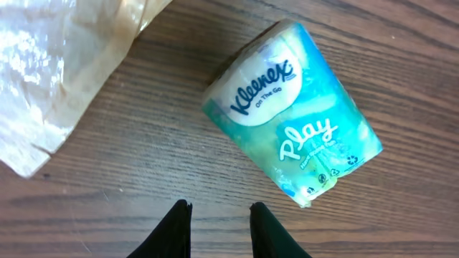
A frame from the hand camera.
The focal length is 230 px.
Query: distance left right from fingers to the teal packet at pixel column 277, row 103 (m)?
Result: My estimate is 0.020 m to the right.
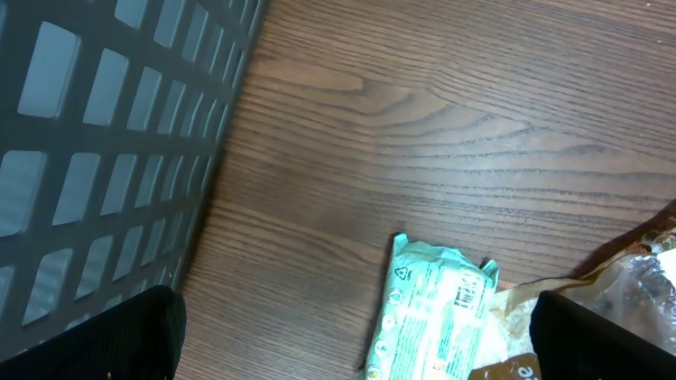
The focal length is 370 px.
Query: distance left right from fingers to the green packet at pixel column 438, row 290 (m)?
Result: My estimate is 0.062 m to the right.
